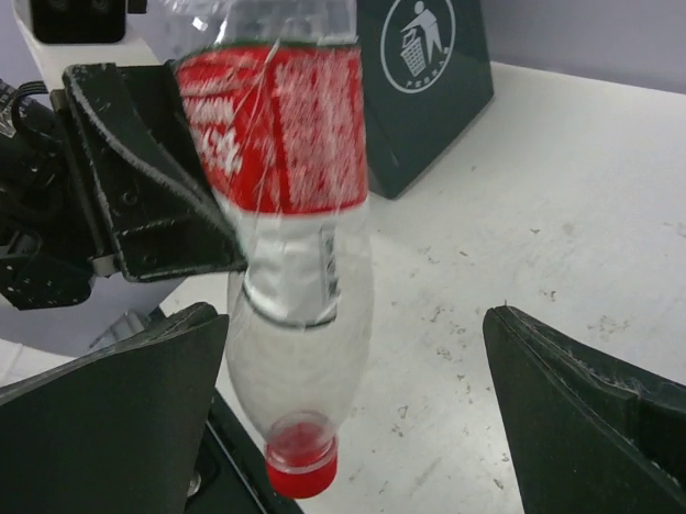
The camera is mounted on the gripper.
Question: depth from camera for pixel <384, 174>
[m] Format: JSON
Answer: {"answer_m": 0.675}

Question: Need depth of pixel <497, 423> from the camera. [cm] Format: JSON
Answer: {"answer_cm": 46.7}

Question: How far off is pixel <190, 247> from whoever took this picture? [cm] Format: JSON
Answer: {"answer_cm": 21.5}

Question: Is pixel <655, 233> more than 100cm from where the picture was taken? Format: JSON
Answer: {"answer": false}

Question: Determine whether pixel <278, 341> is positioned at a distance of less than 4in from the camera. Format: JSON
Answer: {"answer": false}

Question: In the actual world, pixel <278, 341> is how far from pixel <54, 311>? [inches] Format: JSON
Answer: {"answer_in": 29.5}

